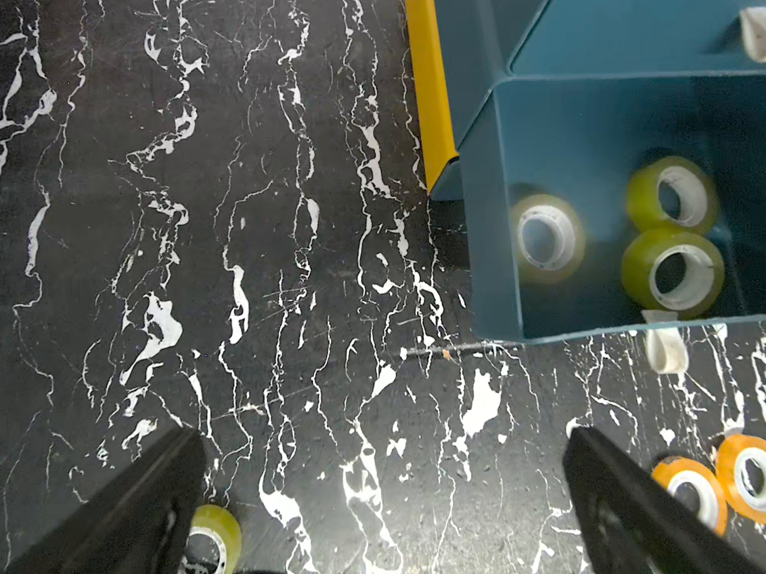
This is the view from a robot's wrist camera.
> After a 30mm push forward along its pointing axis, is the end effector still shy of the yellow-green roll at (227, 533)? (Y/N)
Y
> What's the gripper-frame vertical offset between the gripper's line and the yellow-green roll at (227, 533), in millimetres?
173mm down
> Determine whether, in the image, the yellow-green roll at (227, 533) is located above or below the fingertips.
below
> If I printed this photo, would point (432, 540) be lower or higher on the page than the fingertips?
lower
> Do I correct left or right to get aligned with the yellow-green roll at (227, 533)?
left
